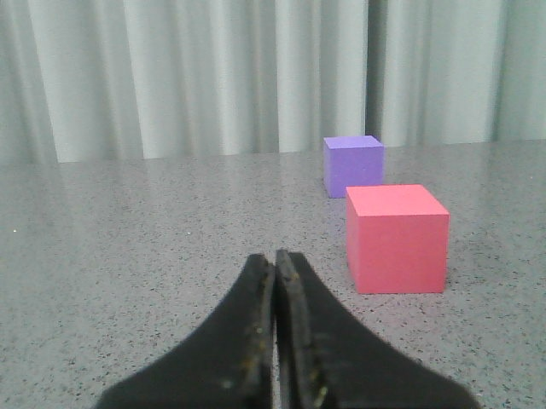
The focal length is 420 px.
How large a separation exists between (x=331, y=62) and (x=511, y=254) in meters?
0.440

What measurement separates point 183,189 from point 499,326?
39.0 centimetres

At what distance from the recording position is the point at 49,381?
23.3 cm

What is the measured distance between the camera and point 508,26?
0.689m

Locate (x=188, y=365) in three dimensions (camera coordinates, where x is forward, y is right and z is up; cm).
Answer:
(6.5, -1.3, -2.8)

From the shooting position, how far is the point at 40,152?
730mm

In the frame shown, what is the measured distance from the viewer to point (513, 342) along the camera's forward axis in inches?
9.64

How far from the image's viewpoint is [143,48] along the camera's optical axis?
2.174 ft

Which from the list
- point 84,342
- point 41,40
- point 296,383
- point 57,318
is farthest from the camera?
point 41,40

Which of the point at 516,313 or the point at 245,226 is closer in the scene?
the point at 516,313

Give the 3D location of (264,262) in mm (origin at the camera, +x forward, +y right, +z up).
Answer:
(109, -3, -20)

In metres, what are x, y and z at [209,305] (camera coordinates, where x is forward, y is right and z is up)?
(0.294, -0.045, -0.084)

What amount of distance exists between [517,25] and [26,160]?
33.73 inches

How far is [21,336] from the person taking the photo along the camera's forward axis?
273mm

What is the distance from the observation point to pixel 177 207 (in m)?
0.482

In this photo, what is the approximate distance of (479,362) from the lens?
23.2 cm

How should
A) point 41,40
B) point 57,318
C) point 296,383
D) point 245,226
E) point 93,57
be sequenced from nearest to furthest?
point 296,383 < point 57,318 < point 245,226 < point 41,40 < point 93,57

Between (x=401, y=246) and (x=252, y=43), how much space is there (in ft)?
1.645

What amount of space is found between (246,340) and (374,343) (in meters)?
0.022

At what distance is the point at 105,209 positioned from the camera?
48.8 cm

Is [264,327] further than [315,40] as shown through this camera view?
No

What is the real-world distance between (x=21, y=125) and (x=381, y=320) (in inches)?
27.39
